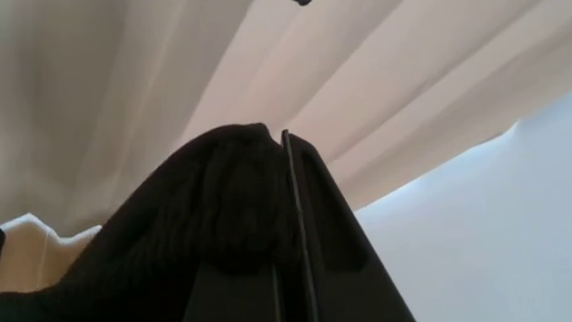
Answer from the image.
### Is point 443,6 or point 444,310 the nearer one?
Point 443,6

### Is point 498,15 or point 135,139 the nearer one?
Point 498,15

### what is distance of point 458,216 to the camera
36.0 inches

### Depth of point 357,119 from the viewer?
32.4 inches

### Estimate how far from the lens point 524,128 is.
33.1 inches

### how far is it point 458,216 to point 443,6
19.4 inches

